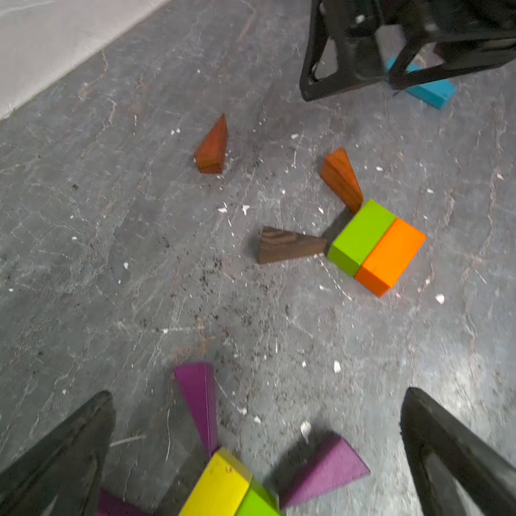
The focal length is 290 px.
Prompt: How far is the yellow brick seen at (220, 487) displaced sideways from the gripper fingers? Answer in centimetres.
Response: Something like 2.4 cm to the left.

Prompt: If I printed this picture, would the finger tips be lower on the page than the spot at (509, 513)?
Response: No.

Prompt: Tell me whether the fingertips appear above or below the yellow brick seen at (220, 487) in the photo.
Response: In the photo, the fingertips are above the yellow brick seen at (220, 487).

